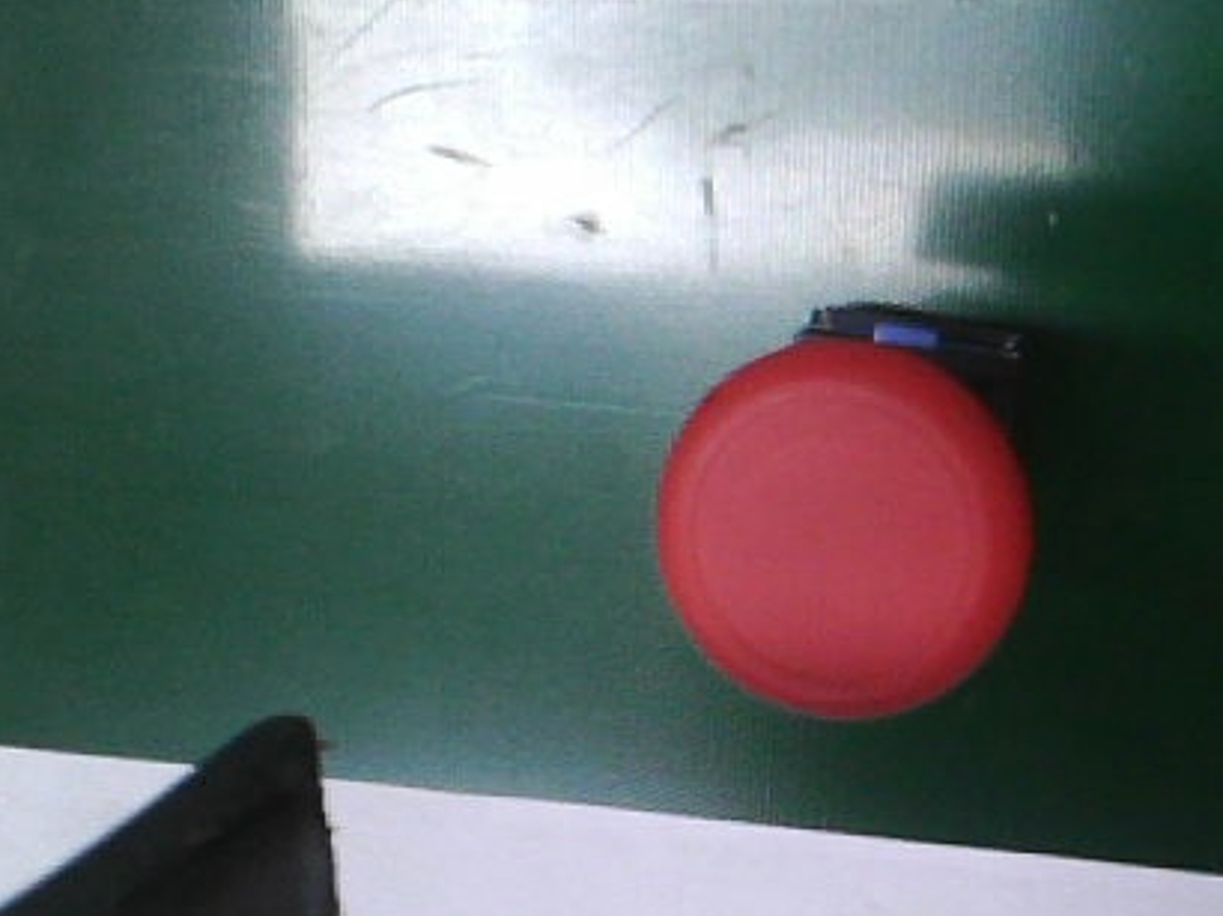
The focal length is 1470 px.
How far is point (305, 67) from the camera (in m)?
0.226
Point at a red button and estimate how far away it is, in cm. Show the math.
Location: (842, 490)
Endpoints: (845, 341), (845, 717)
Span in the image = 717 - 341 = 376 px
Actual span ≈ 3.7 cm
Depth = focal length * actual span / span in the image = 1470 * 3.7 / 376 = 14.5 cm
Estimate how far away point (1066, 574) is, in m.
0.217
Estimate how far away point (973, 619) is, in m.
0.142
